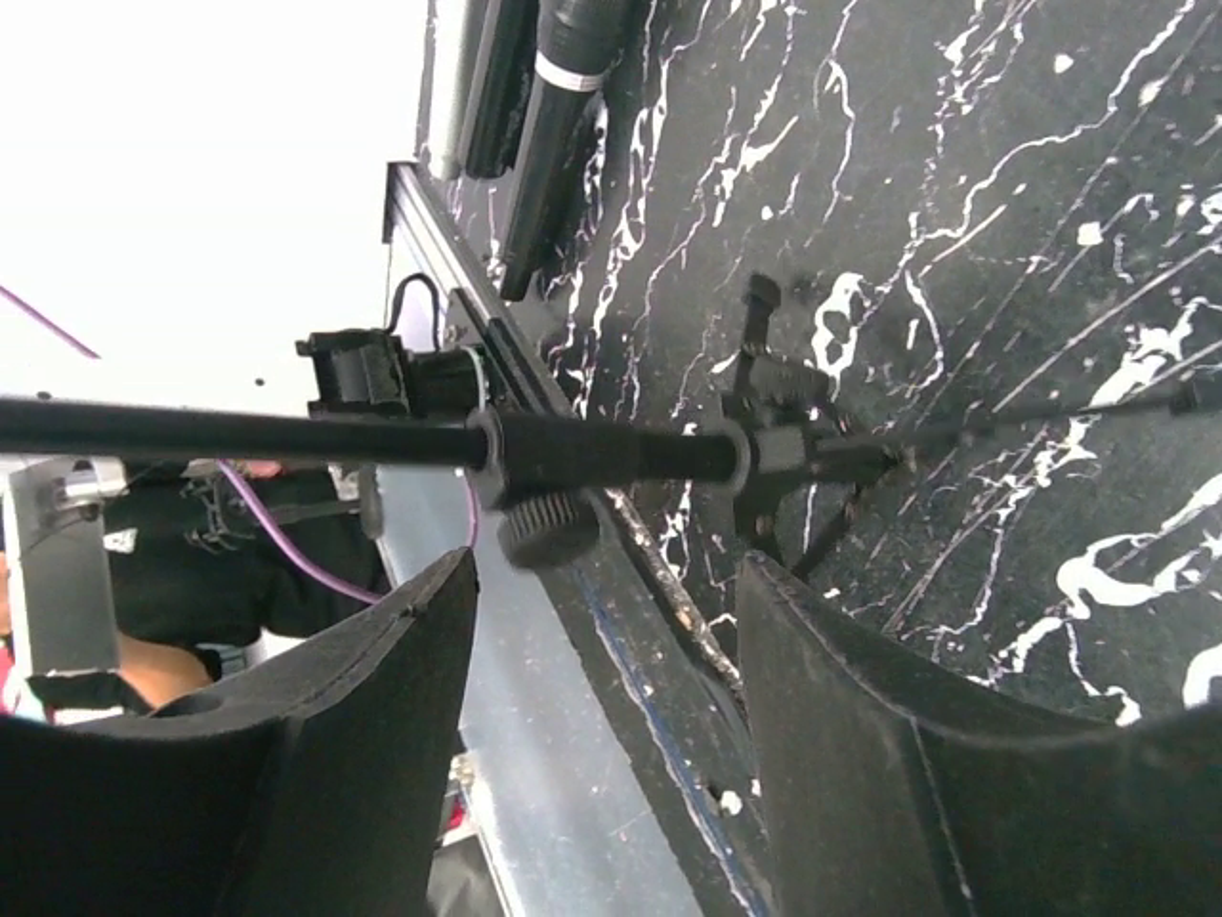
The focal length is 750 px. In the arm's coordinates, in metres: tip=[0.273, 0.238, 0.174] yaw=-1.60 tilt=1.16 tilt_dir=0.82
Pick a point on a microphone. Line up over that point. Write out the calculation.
Microphone: pixel (579, 29)
Going straight down, the gripper lands at: (1057, 476)
Offset right in the picture ≈ -0.240 m
Offset up in the picture ≈ 0.186 m
Picture right, in the arm's axes = (cos(yaw), sin(yaw)) = (cos(-1.60), sin(-1.60)) = (-0.029, -1.000)
Picture up, in the arm's axes = (-sin(yaw), cos(yaw)) = (1.000, -0.029)
Move = offset right · picture right + offset up · picture up = -0.240 · (-0.029, -1.000) + 0.186 · (1.000, -0.029) = (0.193, 0.235) m
Goal = tip + move = (0.273, 0.238) + (0.193, 0.235) = (0.466, 0.473) m
Length of the move = √(0.193² + 0.235²) = 0.304 m
Already lined up (within 0.02 m)? 0.304 ≥ 0.02, so no
